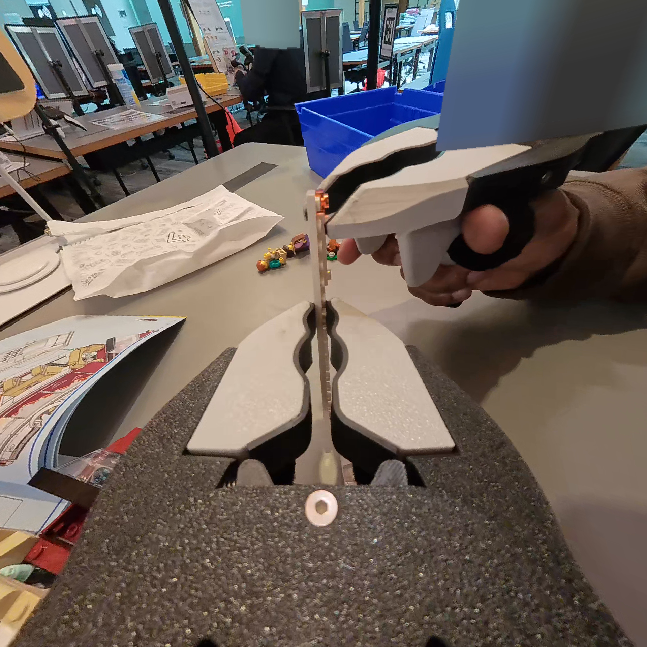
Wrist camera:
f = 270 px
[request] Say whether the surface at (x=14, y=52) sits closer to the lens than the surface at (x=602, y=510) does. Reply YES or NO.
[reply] NO.
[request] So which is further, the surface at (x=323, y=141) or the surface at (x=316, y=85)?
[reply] Farther: the surface at (x=316, y=85)
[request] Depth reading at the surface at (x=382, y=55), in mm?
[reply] Roughly 2299 mm.
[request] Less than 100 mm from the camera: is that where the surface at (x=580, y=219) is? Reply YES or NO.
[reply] NO.
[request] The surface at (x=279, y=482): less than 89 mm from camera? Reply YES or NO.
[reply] NO.
